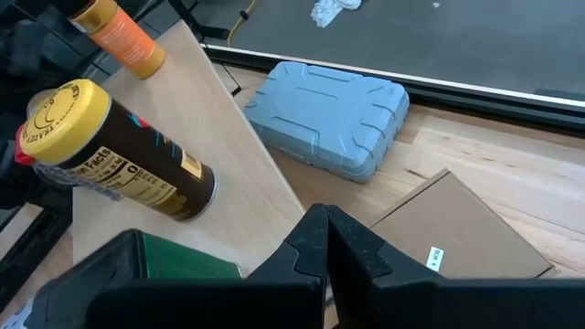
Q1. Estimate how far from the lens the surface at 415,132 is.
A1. ~34.8 cm

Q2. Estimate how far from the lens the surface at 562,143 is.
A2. ~28.2 cm

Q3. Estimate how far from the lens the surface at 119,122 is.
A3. ~16.8 cm

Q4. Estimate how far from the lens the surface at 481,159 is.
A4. ~30.5 cm

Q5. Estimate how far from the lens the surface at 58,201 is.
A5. ~50.5 cm

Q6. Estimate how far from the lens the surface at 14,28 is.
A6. ~30.1 cm

